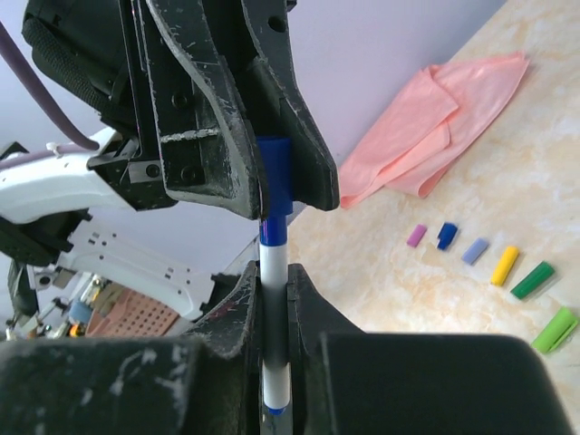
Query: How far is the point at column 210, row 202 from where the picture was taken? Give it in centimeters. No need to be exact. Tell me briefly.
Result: Roughly 12 centimeters.
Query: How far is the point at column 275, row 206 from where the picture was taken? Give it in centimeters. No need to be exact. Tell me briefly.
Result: Roughly 10 centimeters.
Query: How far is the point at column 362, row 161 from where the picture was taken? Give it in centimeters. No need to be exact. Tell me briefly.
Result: Roughly 67 centimeters.
